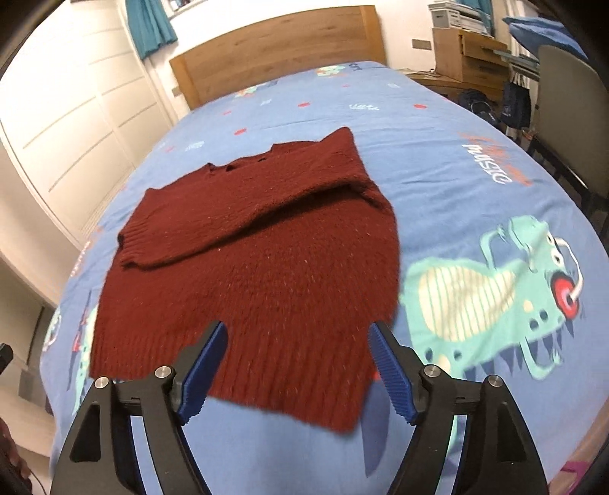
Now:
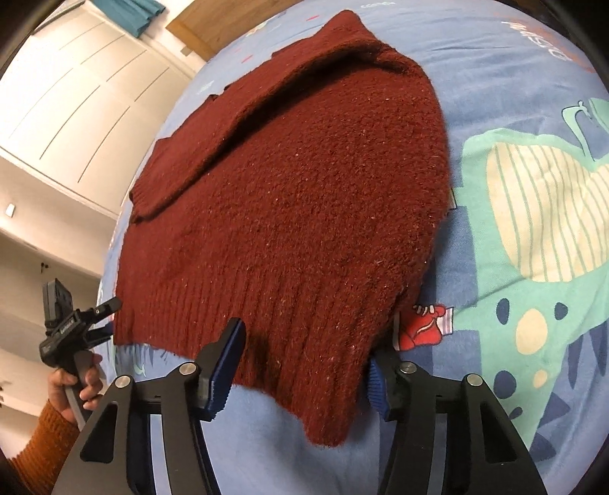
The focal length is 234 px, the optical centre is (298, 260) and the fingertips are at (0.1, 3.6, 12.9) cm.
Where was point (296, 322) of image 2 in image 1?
[309, 368]
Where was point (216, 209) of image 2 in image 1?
[235, 285]
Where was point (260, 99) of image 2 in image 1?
[276, 204]
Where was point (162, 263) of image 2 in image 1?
[168, 315]
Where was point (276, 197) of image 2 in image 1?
[291, 289]
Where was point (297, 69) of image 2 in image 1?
[308, 189]
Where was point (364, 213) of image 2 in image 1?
[352, 308]
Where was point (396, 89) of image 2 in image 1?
[374, 225]
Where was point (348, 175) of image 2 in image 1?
[342, 283]
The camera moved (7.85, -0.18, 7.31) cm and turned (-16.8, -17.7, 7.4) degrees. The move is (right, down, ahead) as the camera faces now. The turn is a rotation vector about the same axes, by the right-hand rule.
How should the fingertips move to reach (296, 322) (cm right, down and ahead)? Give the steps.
Match in image 1: (309, 368)
Lens distortion: small
With the camera's turn undone = (309, 368) rotated by (16.8, 17.7, -7.4) degrees = (391, 290)
Parallax in x = 391 - 296 = 95 px
Pixels from centre = 391 - 298 = 93 px
Depth = (focal length × move right - pixels from centre × move ahead) / parallax = (234 × 7.85 - 93 × 7.31) / 95 = (1836.9 - 679.83) / 95 = 1157.07 / 95 = 12.2 cm
Right of the camera ≈ -0.1 cm
Down from the camera ≈ 3.4 cm
Offset = (right, down, depth) - fingertips = (-0.1, 3.4, 12.2) - (0.1, 3.6, 12.9) = (-0.2, -0.2, -0.7) cm
Between the fingers? yes
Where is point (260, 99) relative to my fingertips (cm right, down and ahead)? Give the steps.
Match in image 1: (276, 204)
Lens distortion: too large to triangulate
Depth ≈ 17.8 cm
Right of the camera ≈ -3.5 cm
Down from the camera ≈ -14.9 cm
Offset = (right, down, depth) - fingertips = (-3.5, -14.9, 17.8) - (0.1, 3.6, 12.9) = (-3.6, -18.5, 4.9) cm
Between the fingers? no
